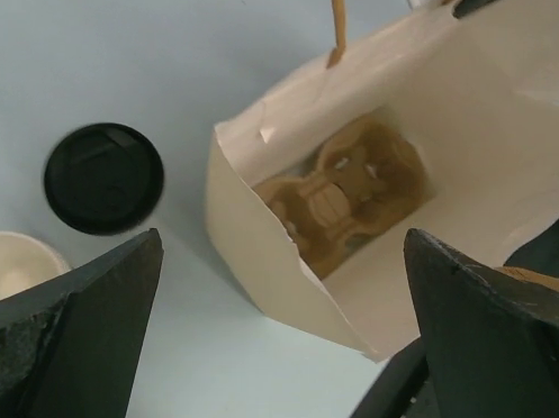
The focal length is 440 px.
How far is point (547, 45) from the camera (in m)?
0.260
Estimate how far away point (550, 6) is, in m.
0.244
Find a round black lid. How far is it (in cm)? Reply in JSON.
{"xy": [104, 173], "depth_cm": 32.6}
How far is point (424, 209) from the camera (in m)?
0.413
